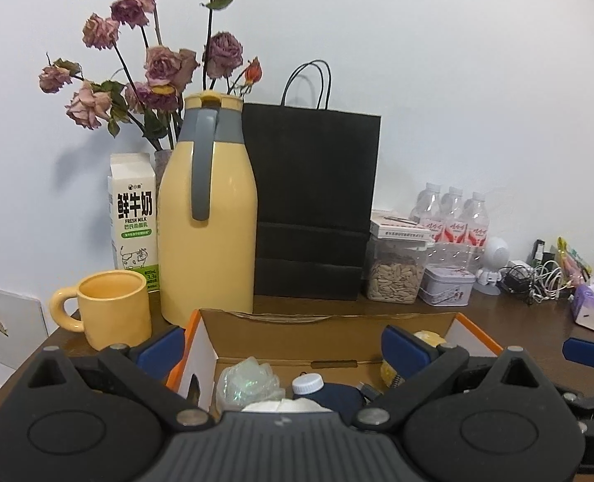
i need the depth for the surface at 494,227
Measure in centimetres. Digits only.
66.4
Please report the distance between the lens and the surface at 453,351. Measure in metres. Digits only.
0.090
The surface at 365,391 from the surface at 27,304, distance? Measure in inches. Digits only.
36.3
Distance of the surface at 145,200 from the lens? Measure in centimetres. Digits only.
44.4
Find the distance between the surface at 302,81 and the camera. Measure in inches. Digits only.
22.0
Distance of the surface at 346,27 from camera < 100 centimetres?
Yes.
